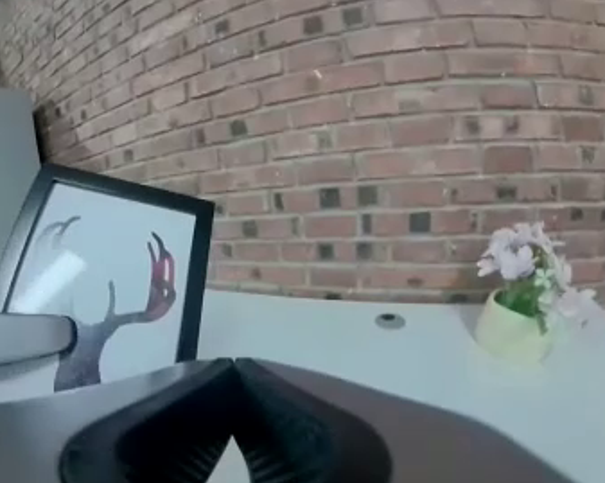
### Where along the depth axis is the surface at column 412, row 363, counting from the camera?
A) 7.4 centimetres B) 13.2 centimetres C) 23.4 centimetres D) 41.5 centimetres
D

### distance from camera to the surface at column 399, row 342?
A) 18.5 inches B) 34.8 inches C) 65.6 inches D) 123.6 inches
A

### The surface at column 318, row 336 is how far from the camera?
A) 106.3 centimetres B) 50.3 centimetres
B

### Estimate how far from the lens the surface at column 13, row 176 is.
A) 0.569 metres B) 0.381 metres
A

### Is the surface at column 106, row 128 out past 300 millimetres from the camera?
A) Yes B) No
A

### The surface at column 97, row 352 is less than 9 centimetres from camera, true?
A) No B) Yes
A

